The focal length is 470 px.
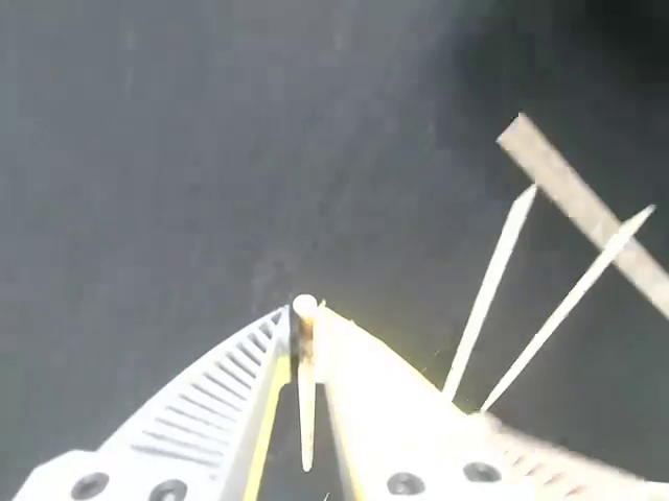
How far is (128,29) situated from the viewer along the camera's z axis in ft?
1.138

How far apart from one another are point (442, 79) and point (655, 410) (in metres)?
0.301

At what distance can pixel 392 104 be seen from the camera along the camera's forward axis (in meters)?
0.367

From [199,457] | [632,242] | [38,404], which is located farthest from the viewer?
[632,242]

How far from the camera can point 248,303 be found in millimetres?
329

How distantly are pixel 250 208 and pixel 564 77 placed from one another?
0.280m

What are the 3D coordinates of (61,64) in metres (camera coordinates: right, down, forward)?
(-0.185, -0.127, 0.336)

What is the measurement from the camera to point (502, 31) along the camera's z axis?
0.390 m

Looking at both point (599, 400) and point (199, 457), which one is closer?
point (199, 457)

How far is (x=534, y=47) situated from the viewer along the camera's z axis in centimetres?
39.3

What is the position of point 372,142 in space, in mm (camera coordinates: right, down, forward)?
(37, -77, 360)

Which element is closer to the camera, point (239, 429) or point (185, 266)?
point (239, 429)

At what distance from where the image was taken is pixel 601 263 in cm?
37.2

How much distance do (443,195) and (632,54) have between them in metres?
0.218

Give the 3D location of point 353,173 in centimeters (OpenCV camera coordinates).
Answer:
(2.3, -5.3, 35.4)

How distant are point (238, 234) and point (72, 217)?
0.111m

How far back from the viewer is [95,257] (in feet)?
1.051

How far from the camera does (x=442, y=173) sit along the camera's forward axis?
1.195ft

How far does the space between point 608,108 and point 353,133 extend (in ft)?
0.716

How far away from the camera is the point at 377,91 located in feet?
1.204

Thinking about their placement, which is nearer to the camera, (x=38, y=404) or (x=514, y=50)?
(x=38, y=404)

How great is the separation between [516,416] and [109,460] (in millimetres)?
330

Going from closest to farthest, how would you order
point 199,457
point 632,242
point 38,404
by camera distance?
point 199,457, point 38,404, point 632,242
